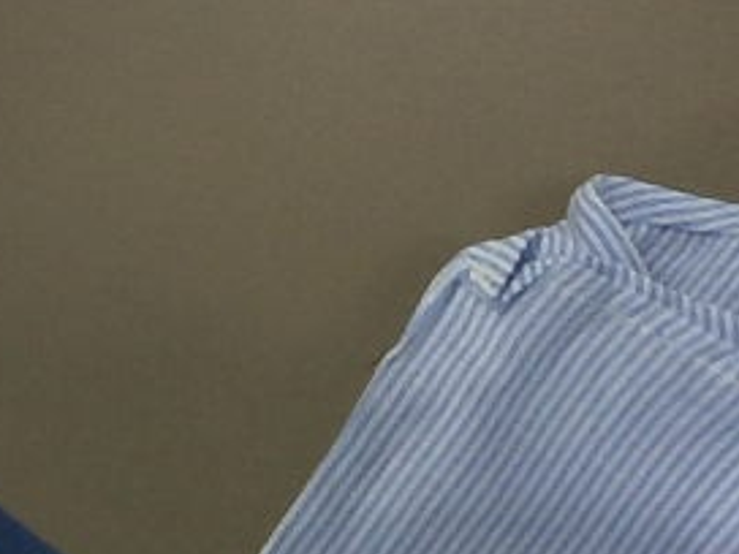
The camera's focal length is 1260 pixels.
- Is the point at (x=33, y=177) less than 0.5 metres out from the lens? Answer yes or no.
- Yes.
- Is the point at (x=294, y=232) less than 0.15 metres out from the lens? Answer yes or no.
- No.
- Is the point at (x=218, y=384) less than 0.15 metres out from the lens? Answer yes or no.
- No.
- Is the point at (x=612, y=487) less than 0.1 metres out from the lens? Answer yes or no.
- No.
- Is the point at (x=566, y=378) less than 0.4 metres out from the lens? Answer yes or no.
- Yes.
